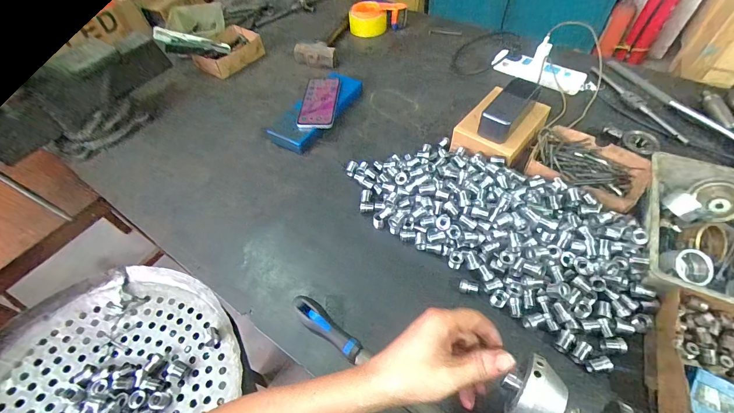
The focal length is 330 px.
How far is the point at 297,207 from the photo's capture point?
588mm

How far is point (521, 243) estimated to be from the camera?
47.1 cm

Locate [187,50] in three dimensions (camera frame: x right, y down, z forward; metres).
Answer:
(-0.472, -0.409, 0.859)

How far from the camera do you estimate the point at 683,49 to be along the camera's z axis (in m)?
1.683

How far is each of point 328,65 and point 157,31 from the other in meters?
0.412

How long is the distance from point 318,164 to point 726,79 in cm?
204.0

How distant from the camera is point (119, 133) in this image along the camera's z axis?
0.699m

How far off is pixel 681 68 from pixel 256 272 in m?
2.279

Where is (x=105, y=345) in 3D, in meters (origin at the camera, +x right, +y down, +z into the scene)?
(-0.402, 0.214, 0.504)

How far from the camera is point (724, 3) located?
4.743 ft

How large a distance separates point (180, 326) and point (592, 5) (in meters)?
2.363

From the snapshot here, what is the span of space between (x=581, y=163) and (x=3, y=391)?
0.949 meters

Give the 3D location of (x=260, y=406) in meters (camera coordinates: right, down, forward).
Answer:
(-0.089, 0.167, 0.273)

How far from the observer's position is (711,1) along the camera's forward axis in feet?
5.003

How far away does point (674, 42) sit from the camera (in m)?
1.766

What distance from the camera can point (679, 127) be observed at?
0.663 meters

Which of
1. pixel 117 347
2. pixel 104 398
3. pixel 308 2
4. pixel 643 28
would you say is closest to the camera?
pixel 104 398

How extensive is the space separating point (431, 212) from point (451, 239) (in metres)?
0.056

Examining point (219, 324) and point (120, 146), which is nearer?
point (219, 324)

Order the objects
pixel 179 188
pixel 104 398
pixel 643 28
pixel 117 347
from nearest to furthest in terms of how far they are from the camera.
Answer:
pixel 104 398
pixel 117 347
pixel 179 188
pixel 643 28

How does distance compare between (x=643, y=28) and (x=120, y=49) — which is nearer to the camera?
(x=120, y=49)

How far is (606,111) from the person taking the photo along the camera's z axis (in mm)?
709

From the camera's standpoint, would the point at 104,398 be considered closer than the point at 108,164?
Yes
